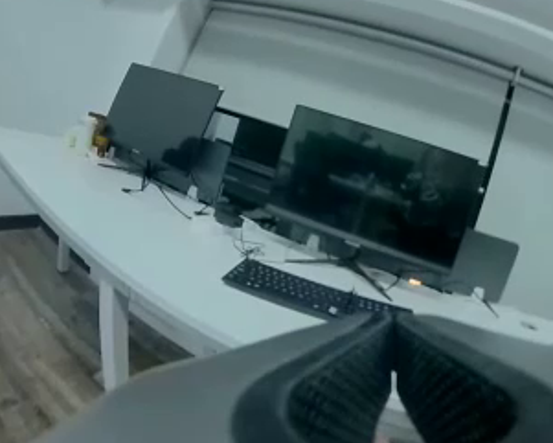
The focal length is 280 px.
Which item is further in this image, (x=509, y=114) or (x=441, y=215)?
(x=509, y=114)

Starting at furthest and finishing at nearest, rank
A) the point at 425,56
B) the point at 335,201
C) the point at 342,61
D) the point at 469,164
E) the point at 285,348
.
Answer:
the point at 342,61
the point at 425,56
the point at 335,201
the point at 469,164
the point at 285,348

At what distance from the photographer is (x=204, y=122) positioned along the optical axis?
1.079 metres

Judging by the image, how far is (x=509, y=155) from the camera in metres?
0.913

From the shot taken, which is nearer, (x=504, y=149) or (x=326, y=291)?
(x=326, y=291)

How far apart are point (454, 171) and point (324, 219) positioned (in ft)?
1.398

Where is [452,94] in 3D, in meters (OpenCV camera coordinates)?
(0.779, -0.587, 0.998)

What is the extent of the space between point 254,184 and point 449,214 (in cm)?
92.7

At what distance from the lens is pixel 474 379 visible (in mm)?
55

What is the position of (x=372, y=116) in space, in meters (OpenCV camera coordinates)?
(0.423, -0.489, 1.171)

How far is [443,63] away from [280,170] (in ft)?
3.105

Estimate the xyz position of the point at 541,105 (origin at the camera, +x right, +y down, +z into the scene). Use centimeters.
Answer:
(119.5, -52.9, 80.9)

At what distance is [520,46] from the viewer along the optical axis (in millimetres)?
674

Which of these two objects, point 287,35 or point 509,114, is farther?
point 287,35

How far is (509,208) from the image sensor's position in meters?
0.938

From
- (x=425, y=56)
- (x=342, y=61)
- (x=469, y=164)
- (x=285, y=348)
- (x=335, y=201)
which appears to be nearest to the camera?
(x=285, y=348)

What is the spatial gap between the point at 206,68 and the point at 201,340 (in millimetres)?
1505

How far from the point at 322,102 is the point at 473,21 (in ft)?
2.606

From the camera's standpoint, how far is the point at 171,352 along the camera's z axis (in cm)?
143.0

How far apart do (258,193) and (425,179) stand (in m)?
0.837

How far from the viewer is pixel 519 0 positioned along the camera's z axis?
23.69 inches

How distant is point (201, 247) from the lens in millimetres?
807

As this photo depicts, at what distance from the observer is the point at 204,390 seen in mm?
64
